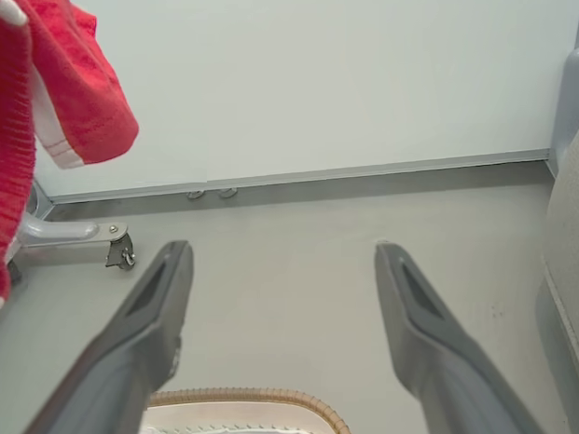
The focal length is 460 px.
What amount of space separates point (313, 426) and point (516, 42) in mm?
599

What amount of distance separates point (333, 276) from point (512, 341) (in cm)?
28.3

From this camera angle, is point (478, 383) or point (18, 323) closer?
point (478, 383)

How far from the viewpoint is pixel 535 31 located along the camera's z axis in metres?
0.676

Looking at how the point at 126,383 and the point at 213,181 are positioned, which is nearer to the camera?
the point at 126,383

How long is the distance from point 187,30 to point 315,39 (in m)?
0.199

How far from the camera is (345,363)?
63.4cm

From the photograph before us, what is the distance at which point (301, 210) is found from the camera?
3.054 ft

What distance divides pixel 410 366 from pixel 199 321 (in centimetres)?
70.5

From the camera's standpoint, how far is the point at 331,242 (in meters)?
0.838

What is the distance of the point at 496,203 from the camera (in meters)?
0.823

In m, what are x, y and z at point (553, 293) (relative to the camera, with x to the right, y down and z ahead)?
(0.285, 0.084, 0.504)

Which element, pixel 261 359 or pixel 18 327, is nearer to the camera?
pixel 261 359

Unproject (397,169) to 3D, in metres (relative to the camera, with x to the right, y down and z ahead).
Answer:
(0.192, -0.086, 0.845)

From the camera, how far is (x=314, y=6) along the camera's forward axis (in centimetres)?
69.2

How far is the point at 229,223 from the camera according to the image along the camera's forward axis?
0.955 metres

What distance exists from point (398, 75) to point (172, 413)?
0.585 metres

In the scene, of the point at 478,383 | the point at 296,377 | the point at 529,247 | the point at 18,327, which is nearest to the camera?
the point at 478,383

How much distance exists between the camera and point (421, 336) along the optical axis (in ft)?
0.268

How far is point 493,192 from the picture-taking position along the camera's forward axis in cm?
84.9

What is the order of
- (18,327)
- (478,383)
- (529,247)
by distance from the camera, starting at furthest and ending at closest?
(18,327)
(529,247)
(478,383)

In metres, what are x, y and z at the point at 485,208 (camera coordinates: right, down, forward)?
(0.340, -0.015, 0.821)

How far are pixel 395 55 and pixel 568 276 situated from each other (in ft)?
1.360
